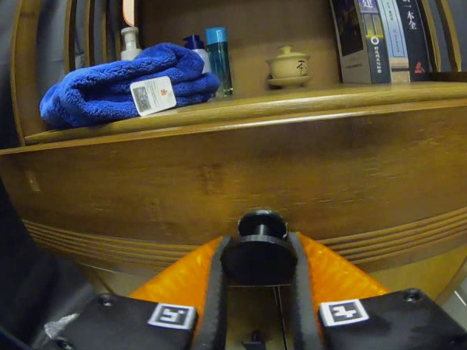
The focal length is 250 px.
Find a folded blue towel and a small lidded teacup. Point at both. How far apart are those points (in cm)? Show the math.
Folded blue towel: pixel (120, 87), depth: about 20.3 cm
Small lidded teacup: pixel (288, 66), depth: about 45.7 cm
Offset across the image: about 20.9 cm
Depth offset = 45.7 - 20.3 = 25.4 cm
Straight-line distance = sqrt(offset across the image^2 + depth offset^2) = sqrt(20.9^2 + 25.4^2) = 32.9 cm
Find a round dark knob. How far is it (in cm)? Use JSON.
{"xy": [260, 254], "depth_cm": 10.9}
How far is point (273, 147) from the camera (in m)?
0.14
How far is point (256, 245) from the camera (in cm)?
11.0
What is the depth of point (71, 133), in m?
0.19
